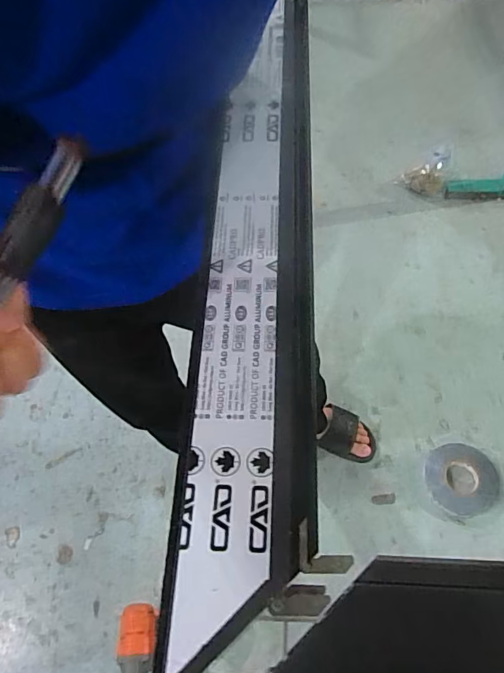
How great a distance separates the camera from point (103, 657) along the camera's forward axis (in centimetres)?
103.4

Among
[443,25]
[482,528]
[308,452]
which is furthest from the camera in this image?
[443,25]

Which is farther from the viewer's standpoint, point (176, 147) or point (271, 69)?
point (271, 69)

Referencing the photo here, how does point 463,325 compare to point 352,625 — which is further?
point 463,325

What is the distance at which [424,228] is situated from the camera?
5.207 feet

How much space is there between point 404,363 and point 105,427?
852 millimetres

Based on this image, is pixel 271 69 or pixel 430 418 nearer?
pixel 271 69

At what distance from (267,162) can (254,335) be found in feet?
0.58

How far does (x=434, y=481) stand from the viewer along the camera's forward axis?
1155mm

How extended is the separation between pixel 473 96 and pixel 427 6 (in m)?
0.52

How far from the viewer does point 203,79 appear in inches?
14.69

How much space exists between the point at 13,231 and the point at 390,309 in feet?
4.25

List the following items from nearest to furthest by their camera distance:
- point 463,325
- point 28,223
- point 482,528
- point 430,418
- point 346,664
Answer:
point 346,664 < point 28,223 < point 482,528 < point 430,418 < point 463,325

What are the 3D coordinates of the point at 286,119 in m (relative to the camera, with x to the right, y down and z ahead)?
(0.032, -0.199, 0.441)

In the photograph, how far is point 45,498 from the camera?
1.22m

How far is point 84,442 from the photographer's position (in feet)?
4.22

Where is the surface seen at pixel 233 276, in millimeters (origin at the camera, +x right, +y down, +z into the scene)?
(-13, -44, 352)

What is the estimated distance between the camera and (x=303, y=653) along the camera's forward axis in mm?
230

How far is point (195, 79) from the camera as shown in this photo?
0.37 metres

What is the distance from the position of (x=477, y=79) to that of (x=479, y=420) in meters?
1.57

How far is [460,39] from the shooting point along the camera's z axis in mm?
2138

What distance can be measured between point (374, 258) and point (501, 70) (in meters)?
1.24

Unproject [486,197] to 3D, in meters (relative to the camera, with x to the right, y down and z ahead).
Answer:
(0.810, -0.478, 1.632)
